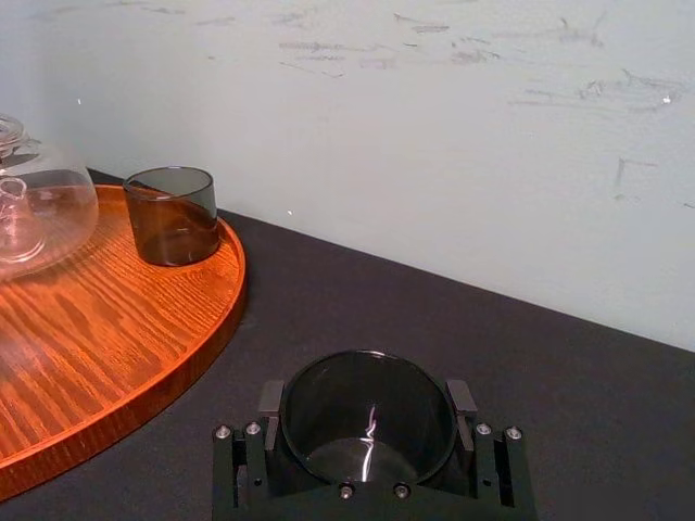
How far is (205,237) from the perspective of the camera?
342 millimetres

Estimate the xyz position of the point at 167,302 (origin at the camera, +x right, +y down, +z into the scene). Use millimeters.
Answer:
(-128, 25, 299)

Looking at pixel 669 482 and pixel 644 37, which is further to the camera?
pixel 644 37

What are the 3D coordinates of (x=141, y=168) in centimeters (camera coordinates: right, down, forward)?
(-24.0, -11.4, 49.1)

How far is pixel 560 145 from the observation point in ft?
0.93

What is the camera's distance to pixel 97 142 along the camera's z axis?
0.51 metres

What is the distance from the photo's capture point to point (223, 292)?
0.31 metres

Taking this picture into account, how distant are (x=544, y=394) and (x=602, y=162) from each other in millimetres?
154

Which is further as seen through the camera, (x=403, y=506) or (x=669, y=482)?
(x=669, y=482)

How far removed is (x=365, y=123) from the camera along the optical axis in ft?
1.12

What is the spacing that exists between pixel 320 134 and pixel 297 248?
0.10m

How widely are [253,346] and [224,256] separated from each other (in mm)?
112

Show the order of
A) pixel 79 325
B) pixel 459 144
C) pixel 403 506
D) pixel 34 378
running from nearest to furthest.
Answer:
1. pixel 403 506
2. pixel 34 378
3. pixel 79 325
4. pixel 459 144

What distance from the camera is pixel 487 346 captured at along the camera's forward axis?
283mm

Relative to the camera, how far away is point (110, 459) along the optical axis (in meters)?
0.20

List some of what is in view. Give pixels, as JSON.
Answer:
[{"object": "glass", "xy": [367, 427]}]

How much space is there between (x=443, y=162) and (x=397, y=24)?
102mm

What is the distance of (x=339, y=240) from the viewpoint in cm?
40.2
